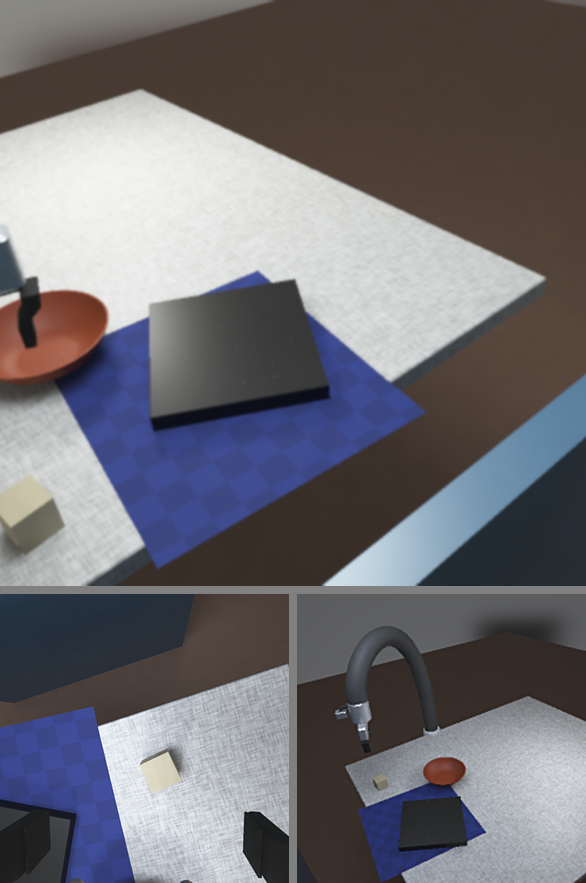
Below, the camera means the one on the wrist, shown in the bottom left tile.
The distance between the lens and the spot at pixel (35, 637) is 679 mm.
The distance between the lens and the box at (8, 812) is 355 mm.
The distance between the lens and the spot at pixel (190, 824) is 355 mm.
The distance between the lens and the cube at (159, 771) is 308 mm.
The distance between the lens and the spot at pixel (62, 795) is 370 mm.
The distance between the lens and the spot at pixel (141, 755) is 354 mm.
